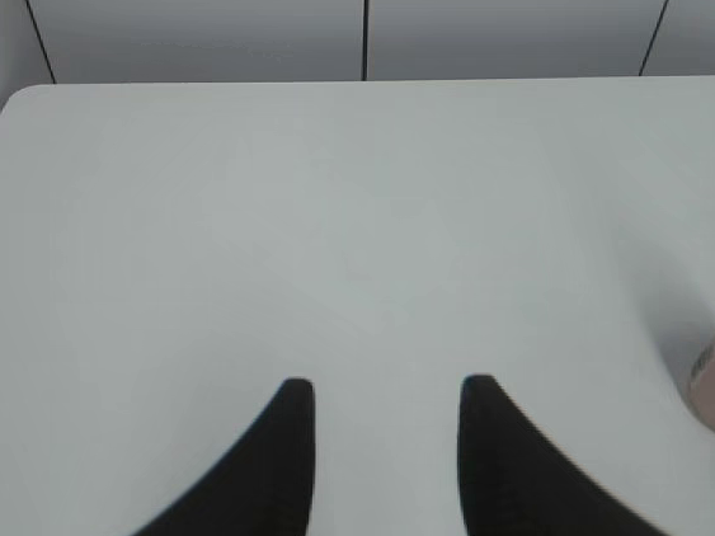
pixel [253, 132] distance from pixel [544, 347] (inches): 14.0
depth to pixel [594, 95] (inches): 28.3
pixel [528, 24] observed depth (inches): 29.2
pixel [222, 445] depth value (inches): 15.7
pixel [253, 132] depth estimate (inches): 24.8
